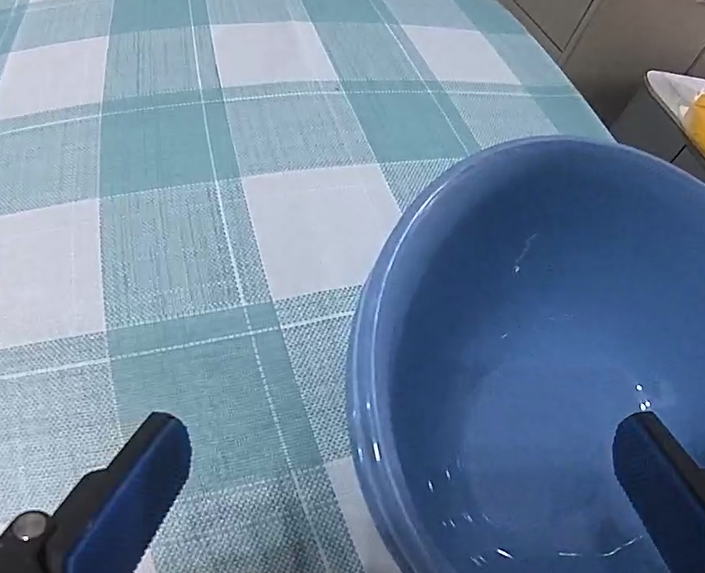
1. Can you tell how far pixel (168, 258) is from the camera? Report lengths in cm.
Somewhere near 21.6cm.
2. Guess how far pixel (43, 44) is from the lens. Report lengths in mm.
It's about 274mm away.
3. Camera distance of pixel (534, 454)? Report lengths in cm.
Roughly 16.6cm.
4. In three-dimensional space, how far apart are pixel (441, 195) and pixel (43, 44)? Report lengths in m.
It comes to 0.314m.
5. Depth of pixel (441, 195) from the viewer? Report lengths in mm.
It's roughly 132mm from the lens.
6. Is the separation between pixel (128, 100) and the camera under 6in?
nope
